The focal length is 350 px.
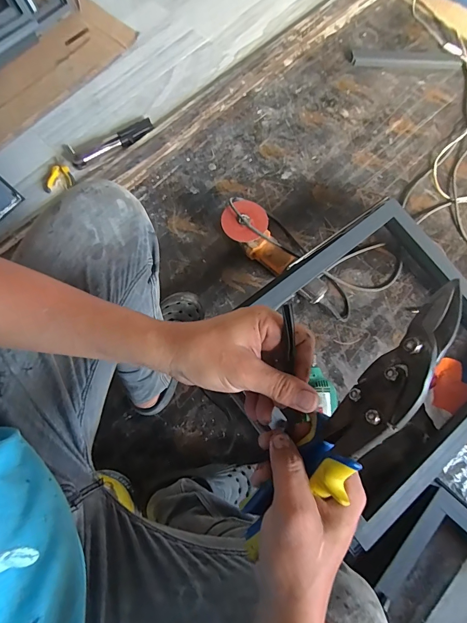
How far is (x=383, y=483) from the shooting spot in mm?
691

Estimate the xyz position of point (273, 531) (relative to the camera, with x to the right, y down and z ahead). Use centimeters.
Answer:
(2.6, 14.4, 22.7)

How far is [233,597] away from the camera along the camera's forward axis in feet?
1.04

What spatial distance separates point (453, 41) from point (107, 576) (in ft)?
5.13

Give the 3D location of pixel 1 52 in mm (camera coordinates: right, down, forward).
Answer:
(-678, -756, 1021)

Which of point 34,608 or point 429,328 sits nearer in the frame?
point 429,328

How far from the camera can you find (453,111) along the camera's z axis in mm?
1001

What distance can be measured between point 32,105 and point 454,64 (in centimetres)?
126.5

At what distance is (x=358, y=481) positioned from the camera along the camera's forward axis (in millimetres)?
252

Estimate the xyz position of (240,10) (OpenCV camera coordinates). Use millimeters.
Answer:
(23, -978, 1124)

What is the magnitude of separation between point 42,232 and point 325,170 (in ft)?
2.60

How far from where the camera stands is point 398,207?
800 millimetres

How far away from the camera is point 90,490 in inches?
16.51

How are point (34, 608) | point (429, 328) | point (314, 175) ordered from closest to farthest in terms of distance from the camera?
point (429, 328) → point (34, 608) → point (314, 175)

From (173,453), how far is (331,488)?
1.823 ft

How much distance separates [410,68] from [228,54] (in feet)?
1.82

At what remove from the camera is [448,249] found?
2.874ft

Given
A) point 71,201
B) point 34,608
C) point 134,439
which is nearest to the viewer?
point 34,608

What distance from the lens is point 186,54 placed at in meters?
1.07

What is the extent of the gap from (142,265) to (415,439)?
687 mm

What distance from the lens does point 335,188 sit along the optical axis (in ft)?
3.03

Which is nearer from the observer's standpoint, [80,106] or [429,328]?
[429,328]

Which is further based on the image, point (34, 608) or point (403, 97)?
point (403, 97)
